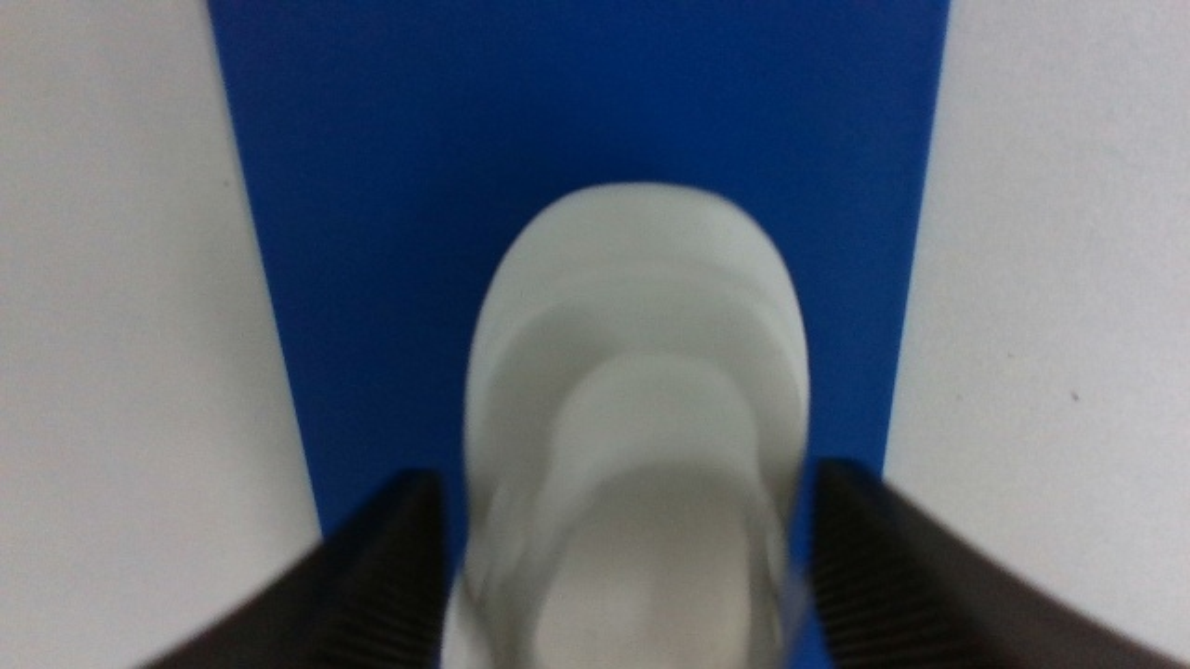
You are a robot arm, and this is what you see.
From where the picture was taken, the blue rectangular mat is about 12 centimetres away.
